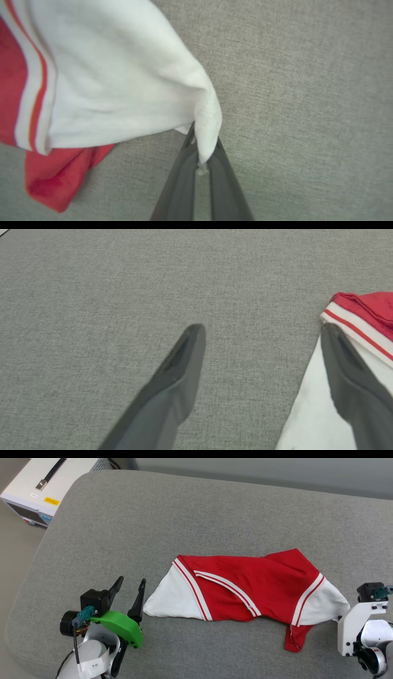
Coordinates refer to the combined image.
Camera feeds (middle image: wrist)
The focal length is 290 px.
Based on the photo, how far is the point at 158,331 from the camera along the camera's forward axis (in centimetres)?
21.8

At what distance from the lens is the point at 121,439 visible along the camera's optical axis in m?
0.071

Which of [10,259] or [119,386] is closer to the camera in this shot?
[119,386]

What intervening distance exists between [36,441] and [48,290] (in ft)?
0.431

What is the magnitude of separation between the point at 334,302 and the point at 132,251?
192 millimetres

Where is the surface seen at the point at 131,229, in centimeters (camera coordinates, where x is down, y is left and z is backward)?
(-11.5, 6.7, -31.0)

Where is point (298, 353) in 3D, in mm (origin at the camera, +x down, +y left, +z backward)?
(10, -69, -192)

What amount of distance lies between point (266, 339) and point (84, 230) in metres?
0.236

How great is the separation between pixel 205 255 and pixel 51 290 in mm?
133

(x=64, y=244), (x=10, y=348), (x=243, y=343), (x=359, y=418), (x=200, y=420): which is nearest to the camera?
(x=359, y=418)

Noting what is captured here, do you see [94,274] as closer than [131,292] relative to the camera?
No

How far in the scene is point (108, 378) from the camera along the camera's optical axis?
20.2 cm

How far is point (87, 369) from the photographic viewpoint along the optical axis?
20.9 centimetres

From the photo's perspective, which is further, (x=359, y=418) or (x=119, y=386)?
(x=119, y=386)

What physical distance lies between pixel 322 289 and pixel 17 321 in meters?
0.241

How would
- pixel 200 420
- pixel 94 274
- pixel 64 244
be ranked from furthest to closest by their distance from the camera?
pixel 64 244
pixel 94 274
pixel 200 420

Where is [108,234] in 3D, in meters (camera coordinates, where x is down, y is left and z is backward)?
(-0.109, 0.090, -0.311)

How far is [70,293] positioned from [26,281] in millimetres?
51

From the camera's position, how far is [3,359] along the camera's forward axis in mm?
225

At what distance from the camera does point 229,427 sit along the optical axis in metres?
0.173

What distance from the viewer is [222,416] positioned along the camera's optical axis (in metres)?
0.176

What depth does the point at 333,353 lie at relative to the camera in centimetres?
8.3

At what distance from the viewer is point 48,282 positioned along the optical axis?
271mm
